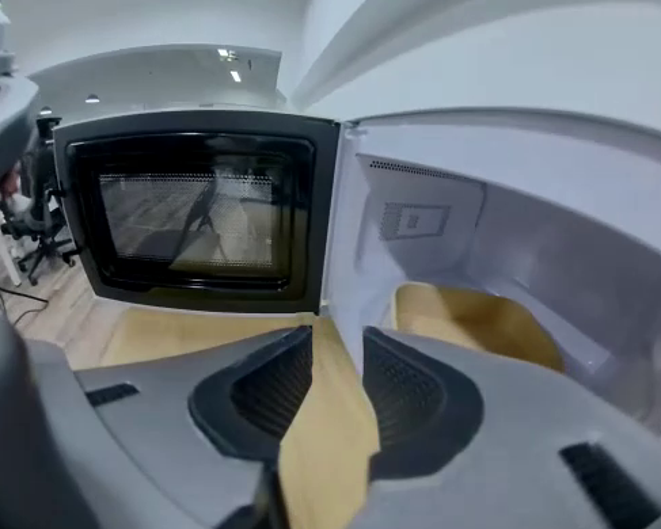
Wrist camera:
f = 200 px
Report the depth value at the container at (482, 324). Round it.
About 21 centimetres
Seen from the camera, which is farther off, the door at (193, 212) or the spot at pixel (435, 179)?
The spot at pixel (435, 179)
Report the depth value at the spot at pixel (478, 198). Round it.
About 28 centimetres
